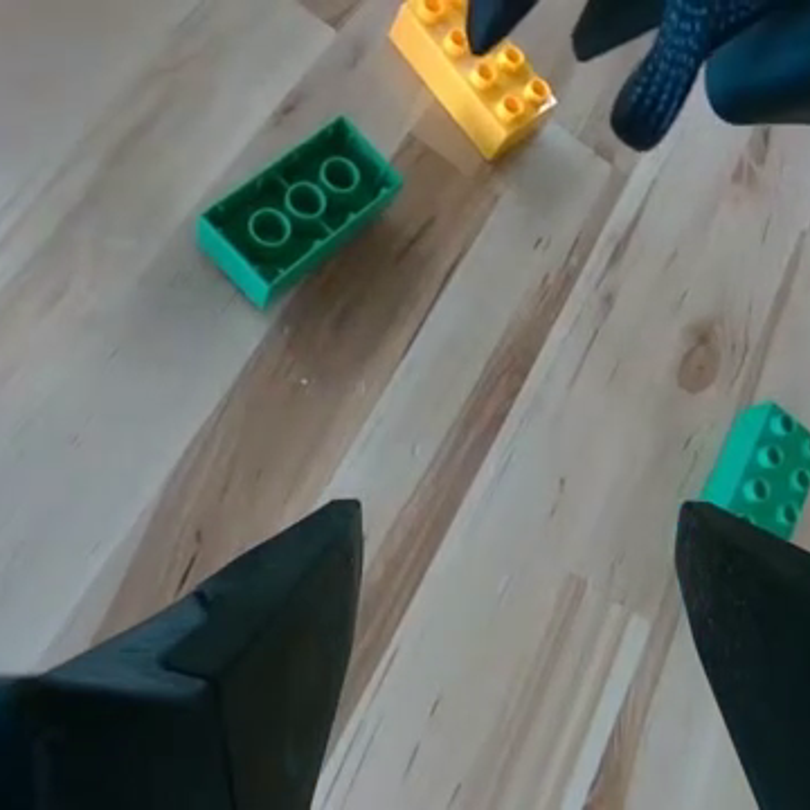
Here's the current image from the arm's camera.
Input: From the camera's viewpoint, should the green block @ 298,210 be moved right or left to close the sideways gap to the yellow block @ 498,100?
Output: right
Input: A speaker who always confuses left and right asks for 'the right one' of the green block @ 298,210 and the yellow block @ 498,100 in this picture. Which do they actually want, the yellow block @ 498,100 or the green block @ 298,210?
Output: the green block
